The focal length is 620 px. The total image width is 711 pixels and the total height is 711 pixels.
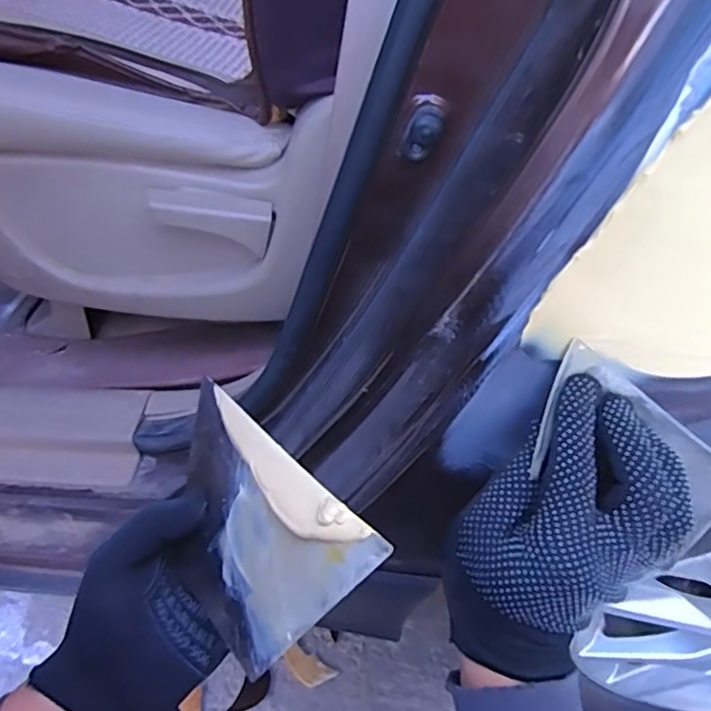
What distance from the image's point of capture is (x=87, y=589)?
34.8 centimetres

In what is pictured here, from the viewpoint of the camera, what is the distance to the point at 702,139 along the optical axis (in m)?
0.245

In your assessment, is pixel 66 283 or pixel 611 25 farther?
pixel 66 283

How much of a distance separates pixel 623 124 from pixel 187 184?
42.1 cm

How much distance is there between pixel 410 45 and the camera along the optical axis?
1.144 ft

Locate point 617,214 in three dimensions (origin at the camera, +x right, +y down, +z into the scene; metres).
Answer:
(0.116, -0.063, 0.274)

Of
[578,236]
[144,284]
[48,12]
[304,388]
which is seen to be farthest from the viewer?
[48,12]

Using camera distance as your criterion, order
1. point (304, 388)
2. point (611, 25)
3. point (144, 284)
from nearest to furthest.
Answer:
1. point (611, 25)
2. point (304, 388)
3. point (144, 284)

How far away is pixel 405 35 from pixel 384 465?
27.7cm

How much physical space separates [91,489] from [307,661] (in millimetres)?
433

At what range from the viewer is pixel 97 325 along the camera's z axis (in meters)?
0.835

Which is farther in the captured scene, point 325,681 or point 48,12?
point 325,681

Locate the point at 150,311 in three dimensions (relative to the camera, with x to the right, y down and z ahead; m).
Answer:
(-0.221, -0.047, 0.674)

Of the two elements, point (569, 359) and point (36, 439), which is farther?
point (36, 439)

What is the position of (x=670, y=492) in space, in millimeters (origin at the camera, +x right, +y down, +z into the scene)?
(163, 71, 319)

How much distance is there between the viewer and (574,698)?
32.4 cm

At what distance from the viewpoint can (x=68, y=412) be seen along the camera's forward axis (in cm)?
68.8

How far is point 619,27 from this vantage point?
10.18 inches

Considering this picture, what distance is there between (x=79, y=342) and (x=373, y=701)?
0.631 meters

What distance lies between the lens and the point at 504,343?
0.337 metres

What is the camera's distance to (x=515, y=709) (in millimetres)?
307

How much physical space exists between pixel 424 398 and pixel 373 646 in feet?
2.125

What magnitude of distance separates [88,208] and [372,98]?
1.150ft
